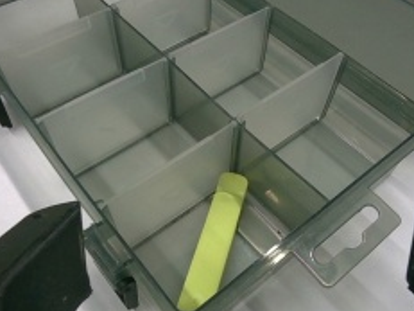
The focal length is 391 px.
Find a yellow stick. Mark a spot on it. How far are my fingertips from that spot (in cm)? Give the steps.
Where the fingertips would meet: at (245, 219), depth ≈ 11.2 cm
Yellow stick: at (213, 241), depth ≈ 15.9 cm
Forward = object depth - fingertip depth = 15.9 - 11.2 = 4.7 cm
Right of the fingertips ≈ -0.9 cm
Down from the fingertips ≈ 1.2 cm
Straight-line distance = √(forward² + right² + down²) = √(4.7² + (-0.9)² + 1.2²) = 4.9 cm
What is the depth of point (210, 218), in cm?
16.5
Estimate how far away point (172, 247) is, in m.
0.170
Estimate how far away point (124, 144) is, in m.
0.195
